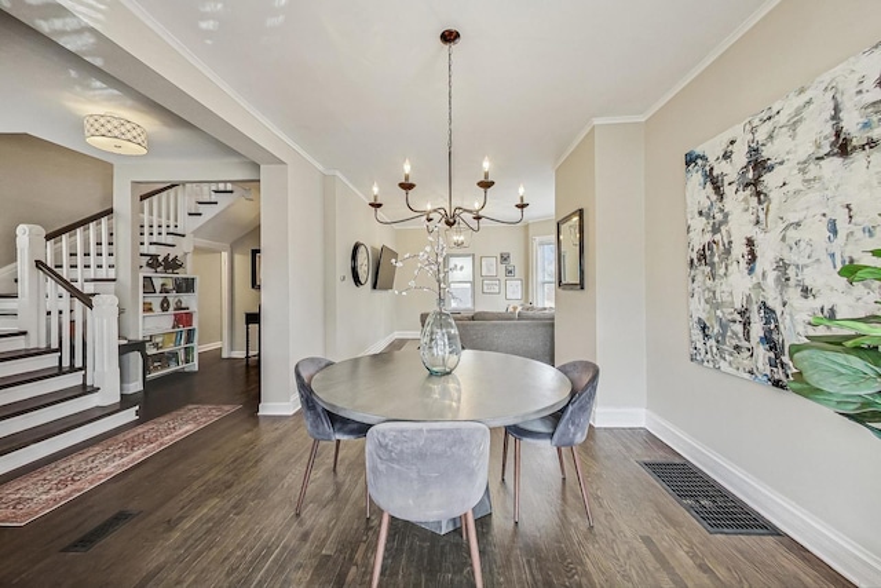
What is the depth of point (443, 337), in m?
1.89
